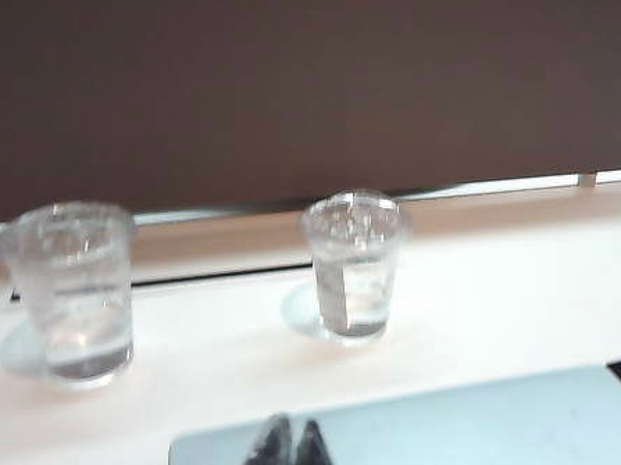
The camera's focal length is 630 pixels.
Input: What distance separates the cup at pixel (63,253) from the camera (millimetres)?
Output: 453 mm
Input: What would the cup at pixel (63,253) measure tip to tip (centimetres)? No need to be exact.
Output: 14 cm
